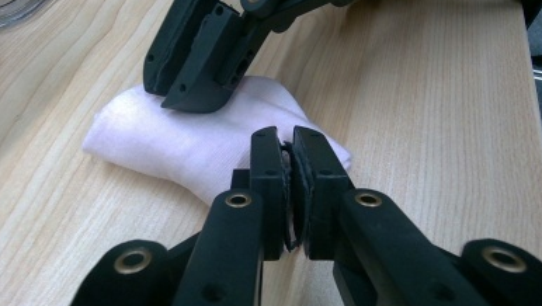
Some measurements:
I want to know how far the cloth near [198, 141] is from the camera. About 10.3 cm
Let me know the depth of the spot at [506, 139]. About 13.4 cm
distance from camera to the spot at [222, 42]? About 9.8 cm
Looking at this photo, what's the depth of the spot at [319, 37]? About 17.1 cm
